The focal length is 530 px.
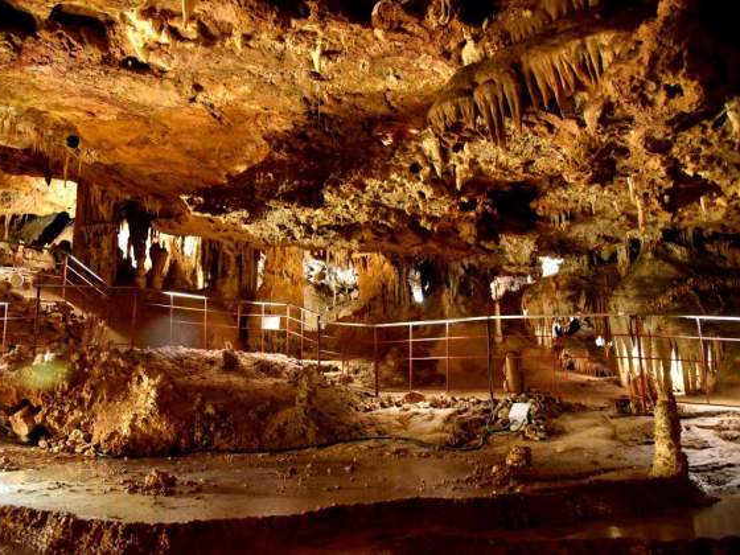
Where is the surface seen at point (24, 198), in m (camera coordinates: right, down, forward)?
(-10.27, -2.34, 15.51)

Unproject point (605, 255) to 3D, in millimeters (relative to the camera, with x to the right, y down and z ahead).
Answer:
(6244, -578, 14313)

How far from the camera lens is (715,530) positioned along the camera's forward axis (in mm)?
4786

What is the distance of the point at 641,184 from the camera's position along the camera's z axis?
8.95 metres

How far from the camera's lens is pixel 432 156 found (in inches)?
331

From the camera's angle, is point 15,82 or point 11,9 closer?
point 11,9

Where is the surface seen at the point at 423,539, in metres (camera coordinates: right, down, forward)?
(0.43, 2.13, 4.34)

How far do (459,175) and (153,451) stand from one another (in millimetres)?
6154

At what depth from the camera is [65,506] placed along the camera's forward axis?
450cm

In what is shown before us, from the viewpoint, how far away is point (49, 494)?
16.1ft

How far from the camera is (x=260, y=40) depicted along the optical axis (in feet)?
18.8

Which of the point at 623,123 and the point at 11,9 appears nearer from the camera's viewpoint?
the point at 11,9

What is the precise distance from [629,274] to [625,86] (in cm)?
813

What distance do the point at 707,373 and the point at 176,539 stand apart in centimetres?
1076

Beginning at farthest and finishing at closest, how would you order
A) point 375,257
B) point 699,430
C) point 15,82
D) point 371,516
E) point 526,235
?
point 375,257
point 526,235
point 699,430
point 15,82
point 371,516

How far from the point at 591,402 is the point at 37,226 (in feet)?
62.7

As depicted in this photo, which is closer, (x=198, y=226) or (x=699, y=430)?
(x=699, y=430)

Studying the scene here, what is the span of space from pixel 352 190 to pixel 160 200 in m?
4.93

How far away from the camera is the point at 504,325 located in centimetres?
1868

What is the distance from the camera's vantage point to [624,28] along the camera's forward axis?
5317 mm

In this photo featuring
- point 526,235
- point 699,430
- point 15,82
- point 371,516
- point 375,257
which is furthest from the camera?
point 375,257

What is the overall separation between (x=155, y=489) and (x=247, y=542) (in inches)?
58.2

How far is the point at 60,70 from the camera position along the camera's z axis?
6.50 meters
